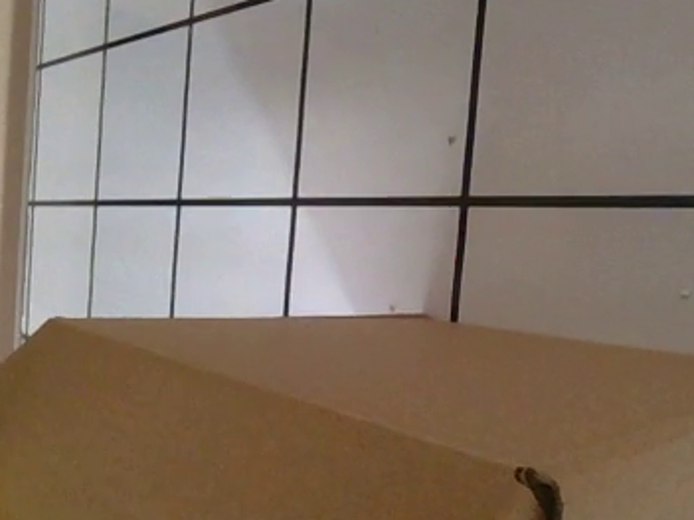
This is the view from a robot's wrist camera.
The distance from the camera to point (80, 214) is 20.9 in.
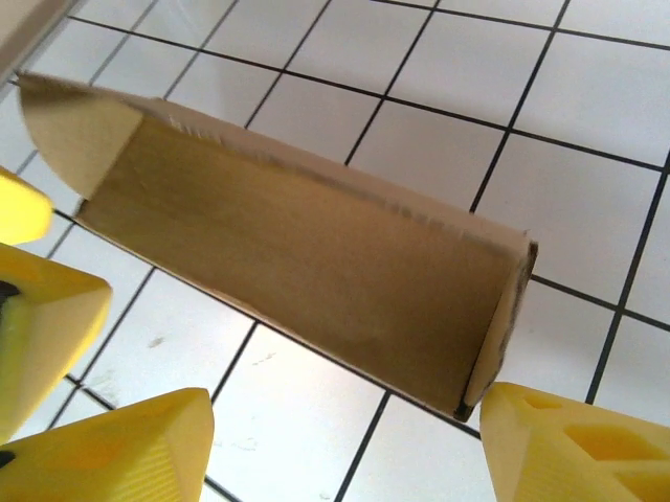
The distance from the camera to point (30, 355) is 3.0 in.
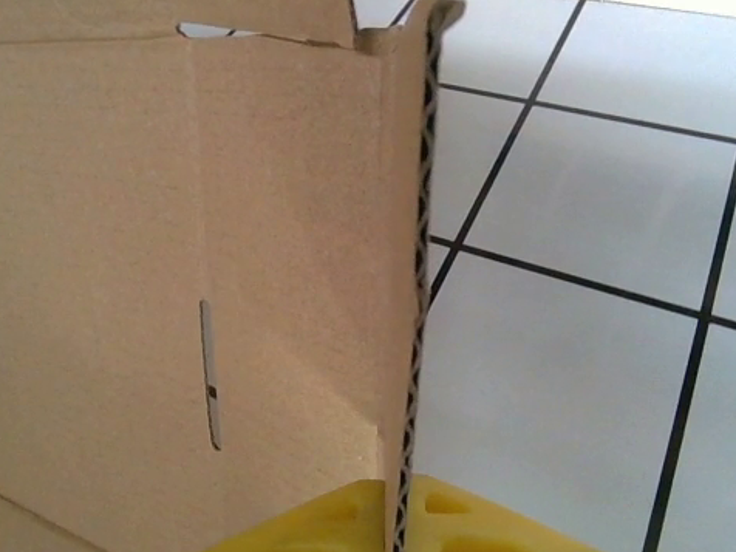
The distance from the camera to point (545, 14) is 13.9 in.
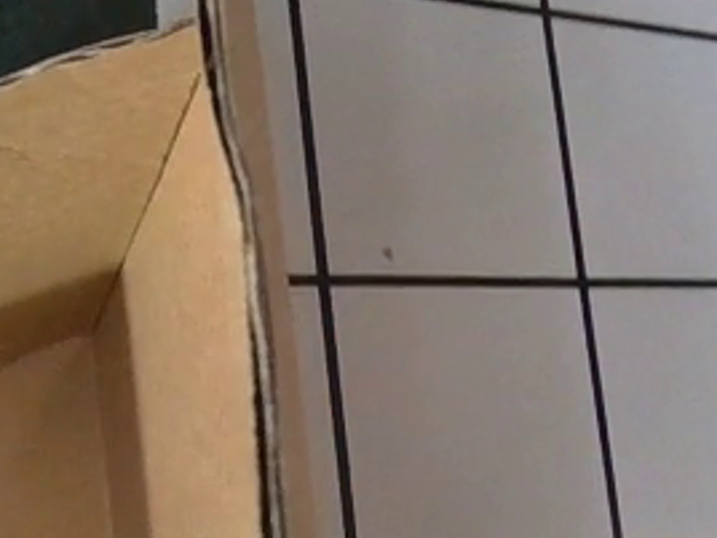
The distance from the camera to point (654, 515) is 14.2 in.
